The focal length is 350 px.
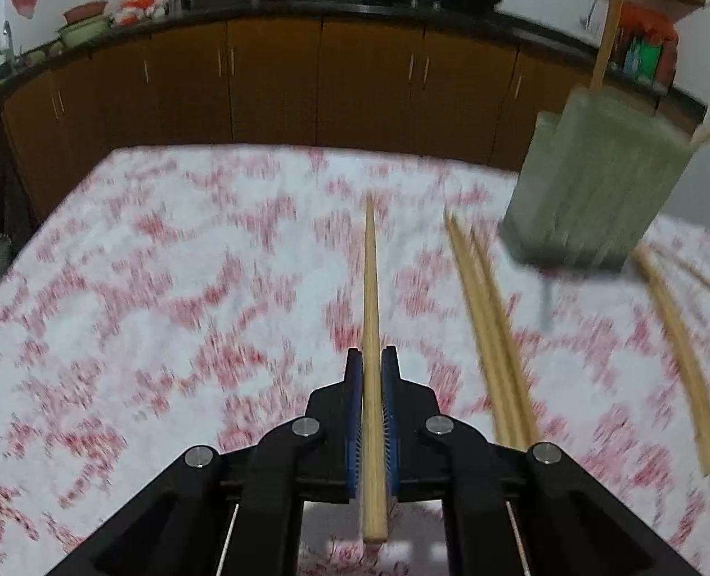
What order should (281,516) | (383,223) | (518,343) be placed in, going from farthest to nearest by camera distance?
(383,223)
(518,343)
(281,516)

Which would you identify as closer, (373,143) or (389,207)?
(389,207)

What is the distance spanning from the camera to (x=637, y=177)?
7.16 inches

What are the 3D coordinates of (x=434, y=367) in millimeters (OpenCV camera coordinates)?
(44, 45, 189)

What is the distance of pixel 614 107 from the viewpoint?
144mm

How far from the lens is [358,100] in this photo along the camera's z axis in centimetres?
123.2

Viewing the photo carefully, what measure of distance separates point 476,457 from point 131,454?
0.17 meters

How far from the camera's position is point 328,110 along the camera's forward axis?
1.27 meters

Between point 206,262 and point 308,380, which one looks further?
point 206,262

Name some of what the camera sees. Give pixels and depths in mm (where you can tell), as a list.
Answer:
- table (120, 299): 200 mm
- grey-green perforated utensil holder (595, 182): 191 mm
- bamboo chopstick (371, 299)

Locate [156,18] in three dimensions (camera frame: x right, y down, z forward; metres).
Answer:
(-1.090, -1.405, 1.189)

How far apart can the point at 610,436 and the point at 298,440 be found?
19.6cm

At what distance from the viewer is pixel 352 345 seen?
7.69 inches

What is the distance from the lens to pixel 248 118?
1.30 meters

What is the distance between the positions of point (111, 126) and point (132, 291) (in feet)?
5.65

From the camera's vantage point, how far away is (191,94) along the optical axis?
1199 millimetres

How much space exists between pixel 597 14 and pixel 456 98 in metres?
1.23

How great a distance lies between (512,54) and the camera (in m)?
1.01
